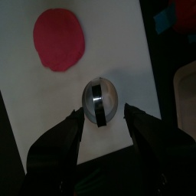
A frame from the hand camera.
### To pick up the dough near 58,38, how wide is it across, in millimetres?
82 mm

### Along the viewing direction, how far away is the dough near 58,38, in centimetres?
20.1 cm

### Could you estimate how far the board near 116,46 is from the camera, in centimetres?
20.4 cm

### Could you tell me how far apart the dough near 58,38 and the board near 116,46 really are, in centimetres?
9.8 cm

